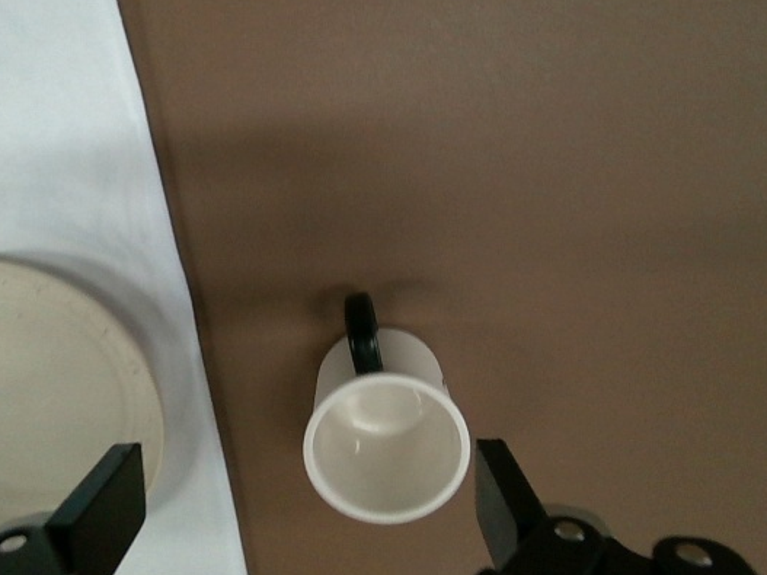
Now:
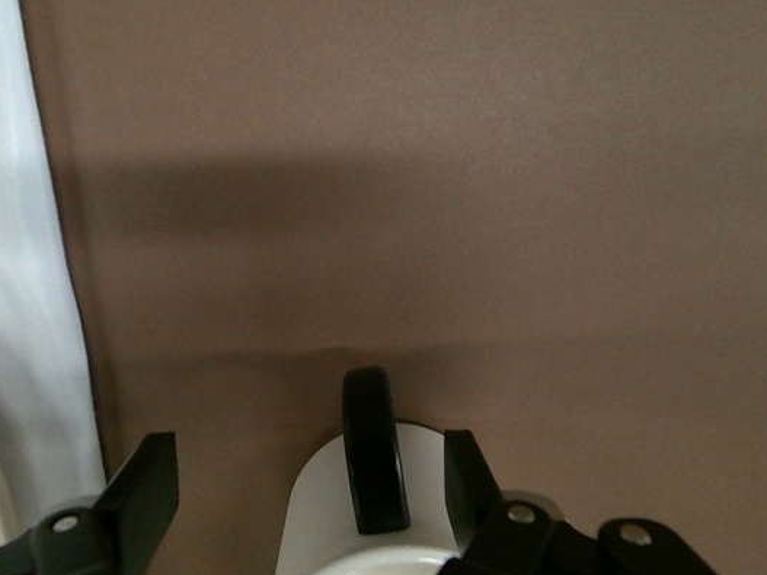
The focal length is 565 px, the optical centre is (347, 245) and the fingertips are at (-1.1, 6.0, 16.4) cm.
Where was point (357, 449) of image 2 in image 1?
[357, 331]
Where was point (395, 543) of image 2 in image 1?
[376, 374]
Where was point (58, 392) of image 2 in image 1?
[172, 310]
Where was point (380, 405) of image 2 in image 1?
[371, 309]
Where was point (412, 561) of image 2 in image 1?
[387, 382]
